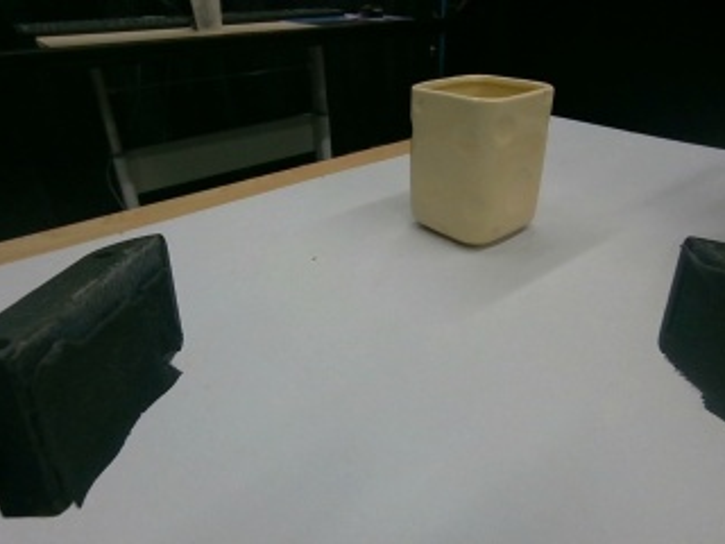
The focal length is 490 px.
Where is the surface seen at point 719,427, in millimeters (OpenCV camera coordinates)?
(163, 71, 215)

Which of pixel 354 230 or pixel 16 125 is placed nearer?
pixel 354 230

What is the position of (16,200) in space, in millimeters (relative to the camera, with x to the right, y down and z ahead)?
(-1034, -214, 1514)

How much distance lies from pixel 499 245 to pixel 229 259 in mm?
204

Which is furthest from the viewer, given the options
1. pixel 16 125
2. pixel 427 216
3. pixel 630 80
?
pixel 16 125

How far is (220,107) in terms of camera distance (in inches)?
80.85

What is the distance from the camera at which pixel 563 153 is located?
0.56 metres

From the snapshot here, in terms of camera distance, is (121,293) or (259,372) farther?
(259,372)

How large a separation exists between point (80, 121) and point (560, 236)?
1.62m

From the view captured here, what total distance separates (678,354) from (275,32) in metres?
1.25

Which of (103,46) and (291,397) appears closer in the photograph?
(291,397)

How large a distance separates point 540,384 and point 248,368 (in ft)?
0.50

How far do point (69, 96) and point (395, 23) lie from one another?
101.2cm

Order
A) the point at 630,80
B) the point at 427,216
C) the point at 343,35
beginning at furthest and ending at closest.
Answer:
the point at 343,35, the point at 630,80, the point at 427,216

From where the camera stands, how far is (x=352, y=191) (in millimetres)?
484

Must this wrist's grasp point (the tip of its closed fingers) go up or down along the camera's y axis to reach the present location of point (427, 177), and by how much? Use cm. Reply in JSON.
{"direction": "up", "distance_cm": 7.3}

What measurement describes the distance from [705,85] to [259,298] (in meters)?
0.69

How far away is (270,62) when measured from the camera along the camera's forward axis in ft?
6.77

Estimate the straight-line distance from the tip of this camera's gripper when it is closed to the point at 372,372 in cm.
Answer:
15.4

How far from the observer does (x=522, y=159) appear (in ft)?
1.13

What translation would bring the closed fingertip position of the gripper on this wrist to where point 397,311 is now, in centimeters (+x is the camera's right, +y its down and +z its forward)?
(0.7, 2.2, 19.3)

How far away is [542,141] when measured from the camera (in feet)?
1.16

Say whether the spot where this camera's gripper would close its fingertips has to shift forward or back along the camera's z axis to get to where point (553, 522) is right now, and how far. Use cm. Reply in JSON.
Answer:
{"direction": "forward", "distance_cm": 7.0}

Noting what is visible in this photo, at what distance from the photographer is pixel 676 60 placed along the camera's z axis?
68.6 centimetres

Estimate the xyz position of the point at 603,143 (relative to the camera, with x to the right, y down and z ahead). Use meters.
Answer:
(0.297, -0.157, 0.589)

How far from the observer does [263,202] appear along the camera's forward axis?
1.537ft

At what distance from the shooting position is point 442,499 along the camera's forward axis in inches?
7.53
